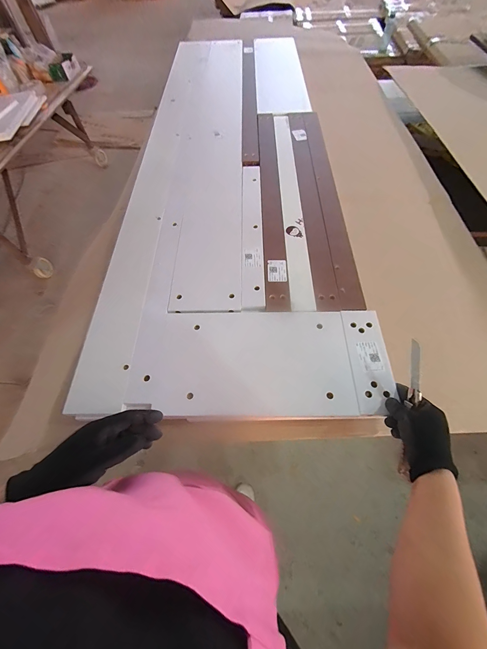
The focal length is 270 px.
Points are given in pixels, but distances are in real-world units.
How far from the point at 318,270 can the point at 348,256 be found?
7.9cm

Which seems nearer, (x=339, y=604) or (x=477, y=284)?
(x=477, y=284)

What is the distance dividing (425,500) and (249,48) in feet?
5.382

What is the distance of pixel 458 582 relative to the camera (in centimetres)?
27.4

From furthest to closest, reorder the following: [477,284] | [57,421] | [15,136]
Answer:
[15,136], [477,284], [57,421]

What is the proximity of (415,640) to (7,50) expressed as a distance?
2.738m

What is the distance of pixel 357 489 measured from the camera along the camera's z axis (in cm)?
117.1

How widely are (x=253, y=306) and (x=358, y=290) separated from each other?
21.8cm

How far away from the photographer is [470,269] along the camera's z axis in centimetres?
64.7

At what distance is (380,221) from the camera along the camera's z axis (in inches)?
29.33

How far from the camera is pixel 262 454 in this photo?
1193 mm

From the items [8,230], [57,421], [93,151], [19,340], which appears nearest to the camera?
[57,421]

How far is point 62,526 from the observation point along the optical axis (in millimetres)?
218

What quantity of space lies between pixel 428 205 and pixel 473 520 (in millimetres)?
1251

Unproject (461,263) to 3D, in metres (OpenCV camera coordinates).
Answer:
(0.529, -0.147, 0.660)

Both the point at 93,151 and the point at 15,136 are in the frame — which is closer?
the point at 15,136

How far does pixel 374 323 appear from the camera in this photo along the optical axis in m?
0.525

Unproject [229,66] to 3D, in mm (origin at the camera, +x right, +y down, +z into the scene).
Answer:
(-54, -1017, 1074)

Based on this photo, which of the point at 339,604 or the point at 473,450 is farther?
the point at 473,450

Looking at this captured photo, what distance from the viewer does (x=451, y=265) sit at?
66.4cm

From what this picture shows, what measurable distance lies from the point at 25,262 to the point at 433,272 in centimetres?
186.6

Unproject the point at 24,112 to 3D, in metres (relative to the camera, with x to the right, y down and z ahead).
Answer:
(-1.233, -1.195, 1.537)

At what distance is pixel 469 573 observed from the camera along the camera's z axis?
10.86 inches
